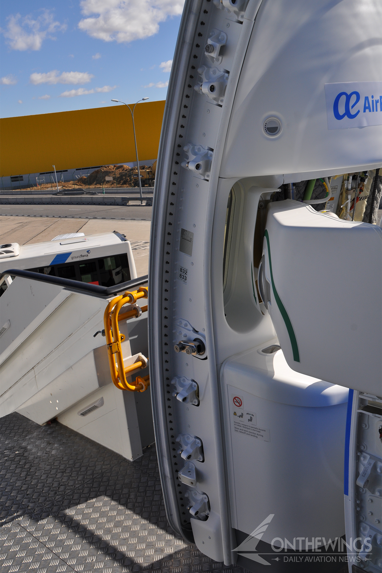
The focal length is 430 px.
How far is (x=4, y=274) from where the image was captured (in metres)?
4.82

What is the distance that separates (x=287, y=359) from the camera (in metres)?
1.83

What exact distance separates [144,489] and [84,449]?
83 cm

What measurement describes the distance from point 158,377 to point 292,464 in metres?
0.85

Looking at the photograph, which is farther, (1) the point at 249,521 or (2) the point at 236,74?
(1) the point at 249,521

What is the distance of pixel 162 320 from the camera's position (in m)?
2.38

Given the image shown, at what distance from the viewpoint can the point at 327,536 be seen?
7.18ft

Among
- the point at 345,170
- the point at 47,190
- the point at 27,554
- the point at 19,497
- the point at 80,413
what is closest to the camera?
the point at 345,170

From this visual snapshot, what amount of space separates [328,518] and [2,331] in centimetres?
400

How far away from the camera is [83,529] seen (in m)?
3.08

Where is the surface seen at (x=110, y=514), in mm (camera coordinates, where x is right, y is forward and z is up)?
(-591, 3186, -1676)

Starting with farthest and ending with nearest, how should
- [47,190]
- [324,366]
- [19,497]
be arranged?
[47,190] > [19,497] > [324,366]

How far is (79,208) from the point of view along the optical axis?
95.7 ft

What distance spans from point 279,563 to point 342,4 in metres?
2.68

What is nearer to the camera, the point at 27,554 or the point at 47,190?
the point at 27,554

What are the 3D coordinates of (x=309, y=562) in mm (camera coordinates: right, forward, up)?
(608, 2215, -1413)

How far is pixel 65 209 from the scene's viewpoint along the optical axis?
95.4 feet

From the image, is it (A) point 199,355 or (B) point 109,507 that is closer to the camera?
(A) point 199,355

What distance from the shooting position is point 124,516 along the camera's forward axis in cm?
316

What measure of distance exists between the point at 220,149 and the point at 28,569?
2.86m

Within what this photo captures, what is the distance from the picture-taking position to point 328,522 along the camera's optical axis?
2176 millimetres

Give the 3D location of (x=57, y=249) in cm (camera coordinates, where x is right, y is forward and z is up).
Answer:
(-239, 778, 67)

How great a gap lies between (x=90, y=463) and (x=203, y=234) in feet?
8.56
